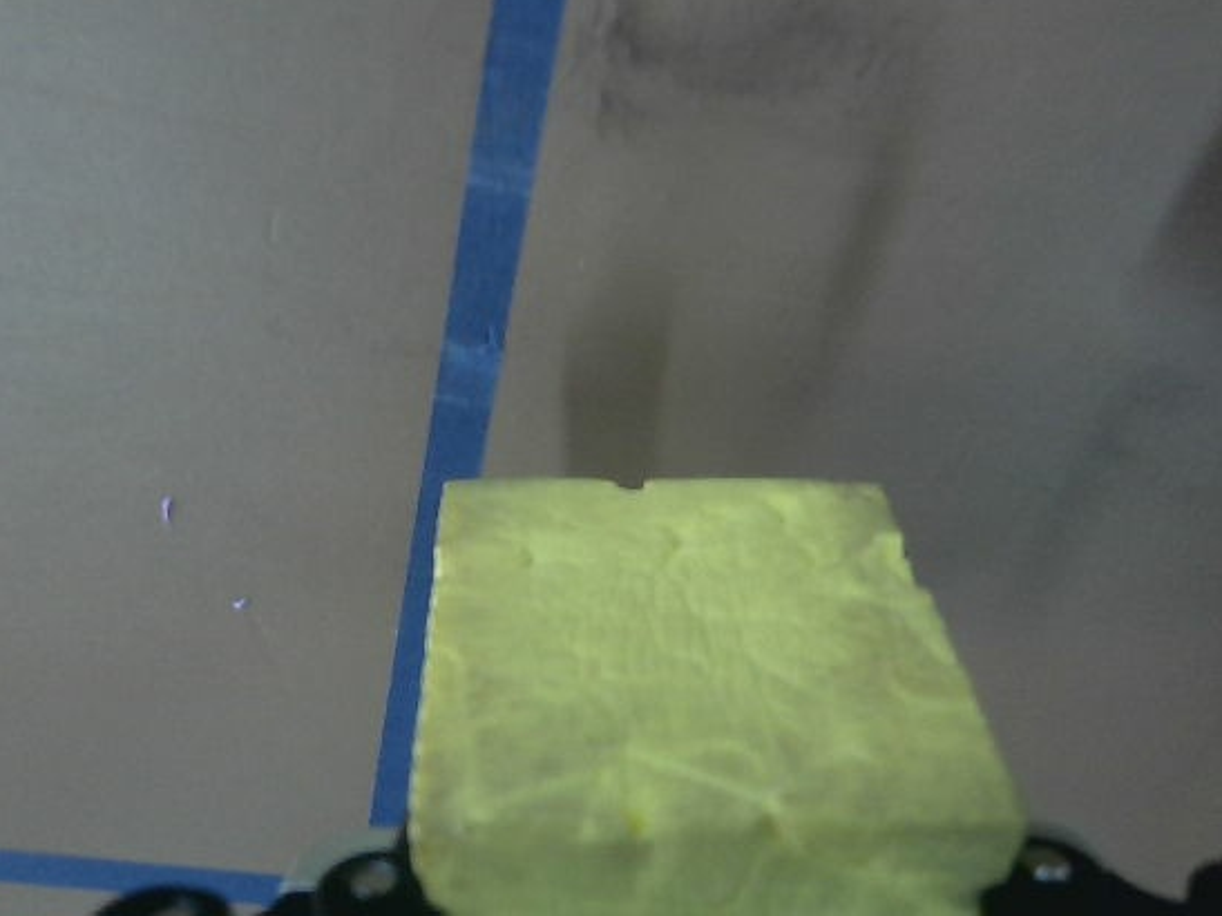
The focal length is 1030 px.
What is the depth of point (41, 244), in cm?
15.9
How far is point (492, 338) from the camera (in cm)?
17.1
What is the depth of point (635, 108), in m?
0.154
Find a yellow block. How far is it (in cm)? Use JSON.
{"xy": [700, 704], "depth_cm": 10.9}
